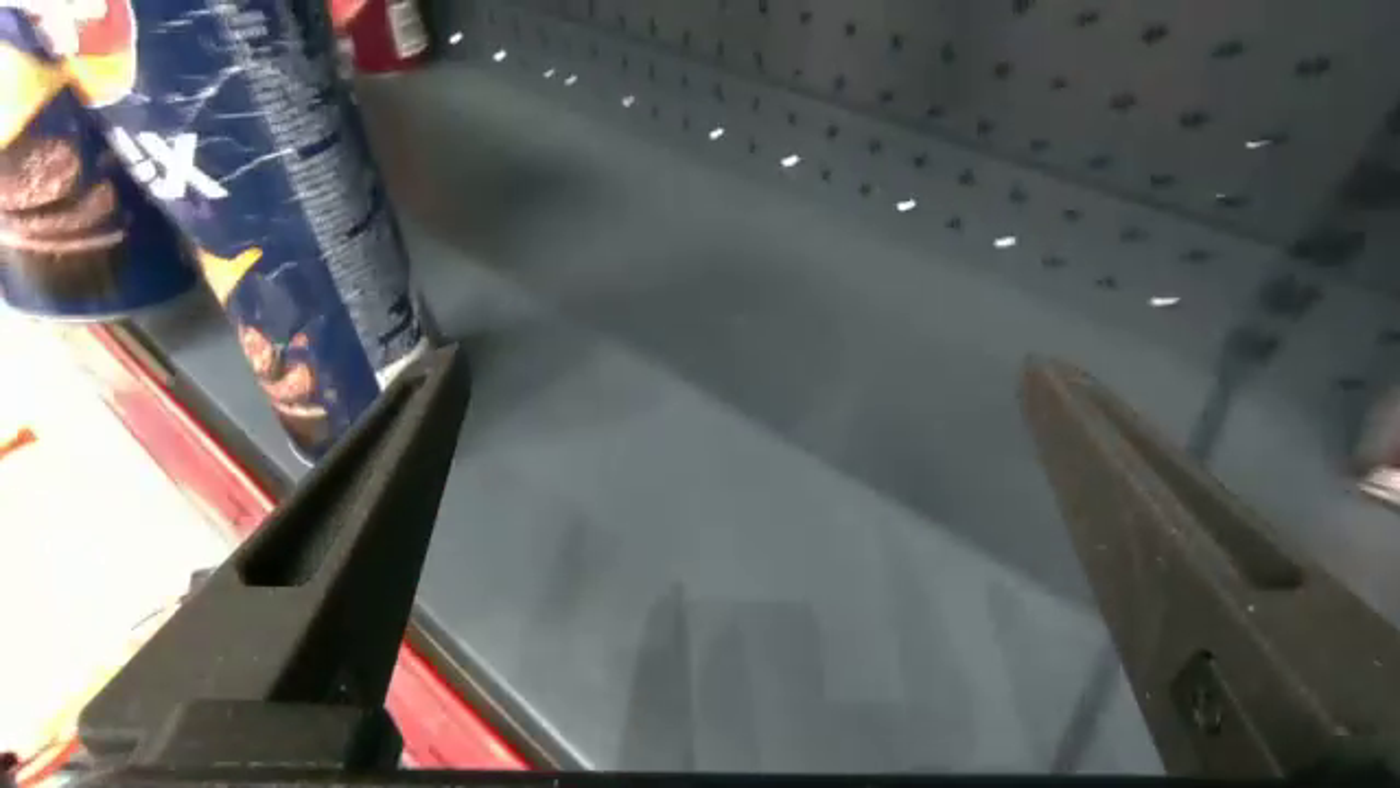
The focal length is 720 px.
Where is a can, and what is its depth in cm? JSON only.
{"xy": [215, 95], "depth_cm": 16.5}
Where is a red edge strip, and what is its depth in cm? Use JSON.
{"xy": [449, 736], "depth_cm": 21.8}
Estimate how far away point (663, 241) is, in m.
0.367
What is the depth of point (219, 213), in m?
0.184
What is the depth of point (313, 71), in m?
0.178
